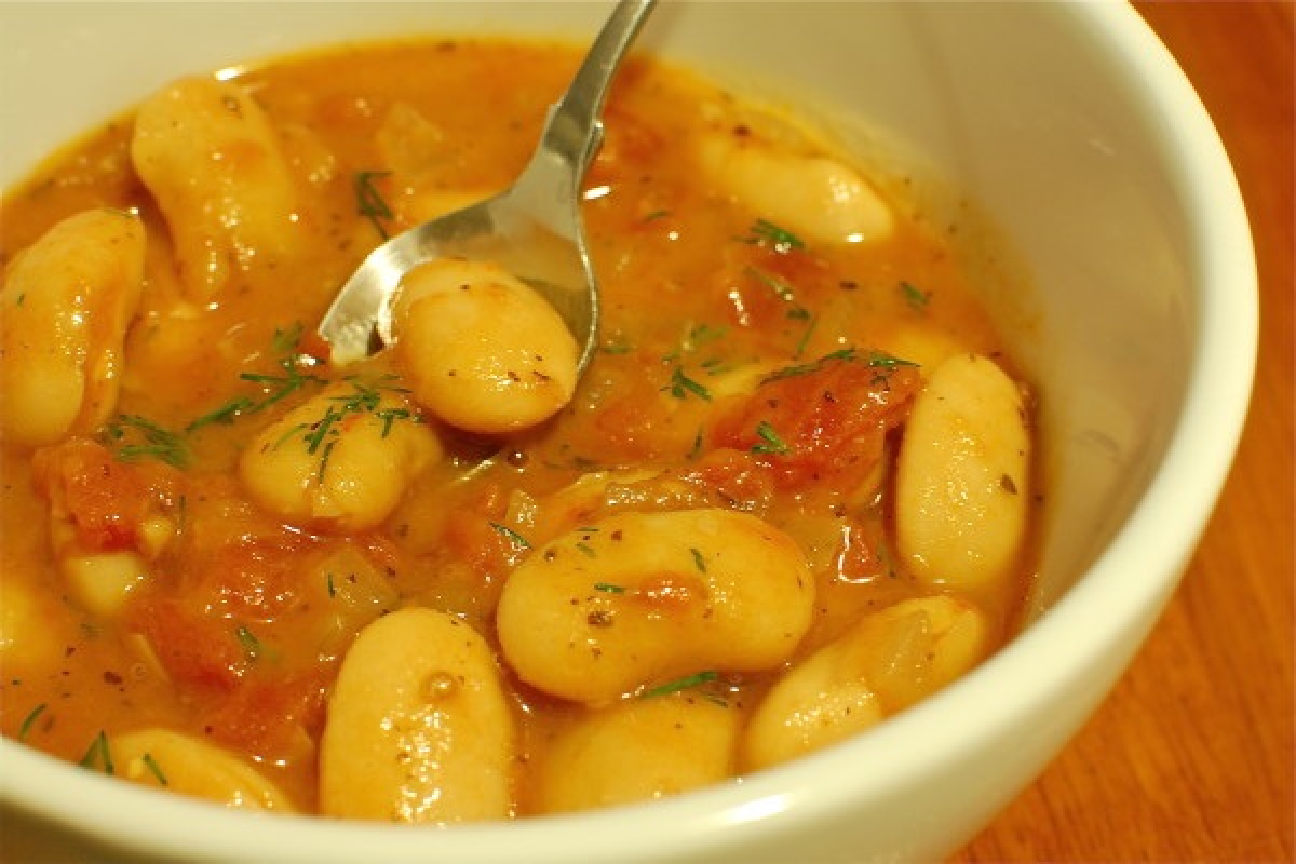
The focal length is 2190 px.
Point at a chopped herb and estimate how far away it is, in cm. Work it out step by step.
Pixel: (340, 411)
Endpoints: (273, 448), (405, 389)
Apparent size = sqrt((405 - 273)**2 + (448 - 389)**2) = 145 px
Physical size ~ 1.4 cm
Depth = focal length * physical size / apparent size = 2190 * 1.4 / 145 = 21.1 cm
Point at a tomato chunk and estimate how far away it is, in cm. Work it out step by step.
Pixel: (824, 417)
Endpoints: (713, 443), (921, 385)
Apparent size = sqrt((921 - 713)**2 + (443 - 385)**2) = 216 px
Physical size ~ 2.0 cm
Depth = focal length * physical size / apparent size = 2190 * 2.0 / 216 = 20.3 cm
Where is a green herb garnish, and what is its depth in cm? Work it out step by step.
Pixel: (839, 355)
Endpoints: (761, 379), (916, 363)
Apparent size = sqrt((916 - 761)**2 + (379 - 363)**2) = 156 px
Physical size ~ 1.5 cm
Depth = focal length * physical size / apparent size = 2190 * 1.5 / 156 = 21.1 cm
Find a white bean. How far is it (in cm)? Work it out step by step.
Pixel: (655, 603)
Endpoints: (497, 627), (811, 577)
Apparent size = sqrt((811 - 497)**2 + (627 - 577)**2) = 318 px
Physical size ~ 2.7 cm
Depth = focal length * physical size / apparent size = 2190 * 2.7 / 318 = 18.6 cm
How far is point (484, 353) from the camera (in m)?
0.205
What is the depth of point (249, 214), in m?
0.227
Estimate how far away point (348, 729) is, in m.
0.179
